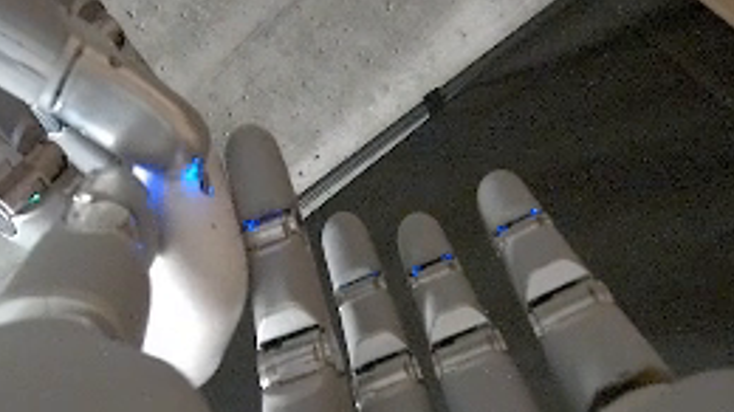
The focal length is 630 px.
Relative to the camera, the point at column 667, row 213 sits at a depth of 60 centimetres.
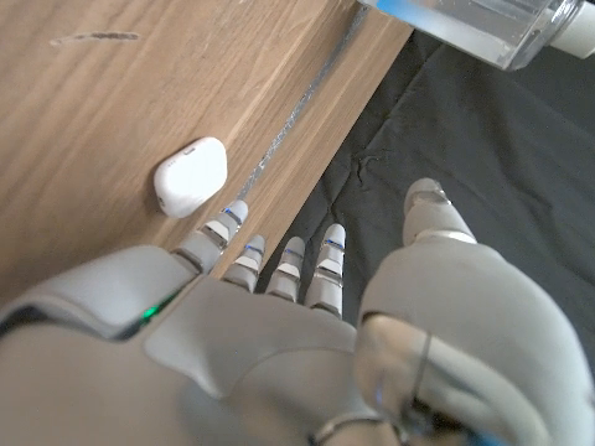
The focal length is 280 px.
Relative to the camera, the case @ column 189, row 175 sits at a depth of 20 centimetres.
